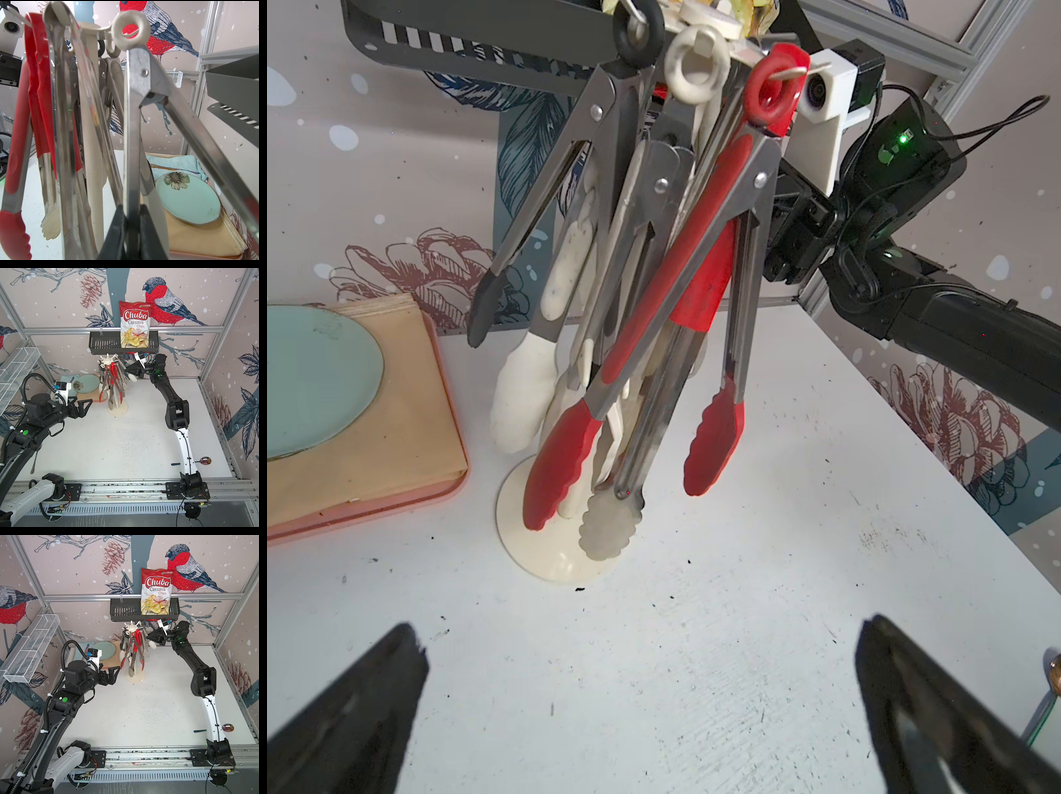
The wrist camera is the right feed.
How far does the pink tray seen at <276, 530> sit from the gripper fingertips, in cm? 41.6cm in a straight line.
